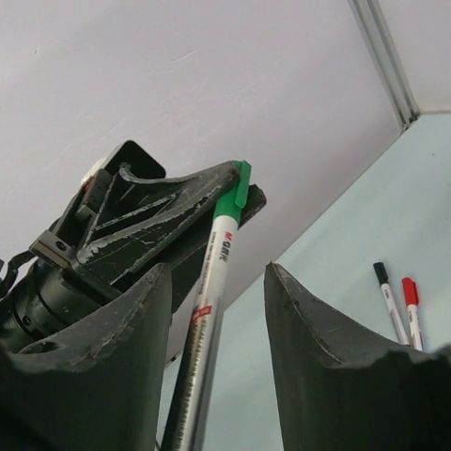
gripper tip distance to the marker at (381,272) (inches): 16
